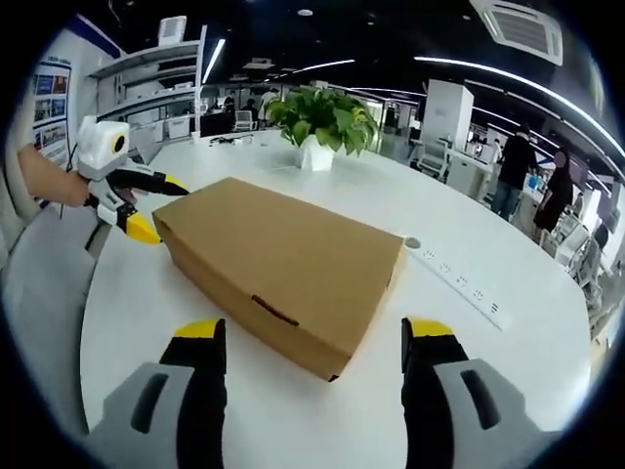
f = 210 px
the surface at (444, 234) camera distance ... 0.41 m
the surface at (197, 247) observed depth ... 0.18 m
distance the surface at (460, 184) to the surface at (444, 234) ... 2.63 m
estimated depth of the surface at (168, 109) ... 3.84 m
d(the surface at (379, 305), the surface at (367, 384)) ... 0.10 m
distance to the surface at (460, 184) minus distance to the surface at (367, 384) ... 2.11 m
the surface at (379, 305) compared to the surface at (245, 234), nearer ... the surface at (379, 305)
